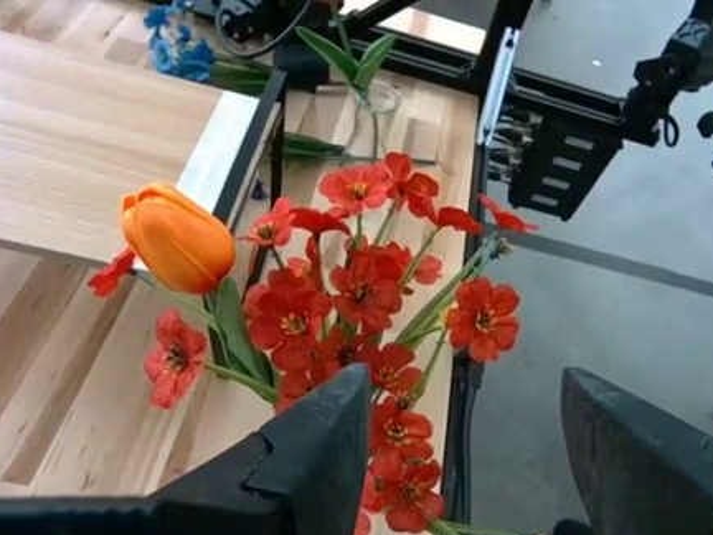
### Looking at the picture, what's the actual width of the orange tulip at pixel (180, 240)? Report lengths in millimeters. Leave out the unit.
29

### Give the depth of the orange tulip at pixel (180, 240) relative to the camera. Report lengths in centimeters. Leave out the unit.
19.2

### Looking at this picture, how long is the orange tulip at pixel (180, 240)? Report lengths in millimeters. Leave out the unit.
44

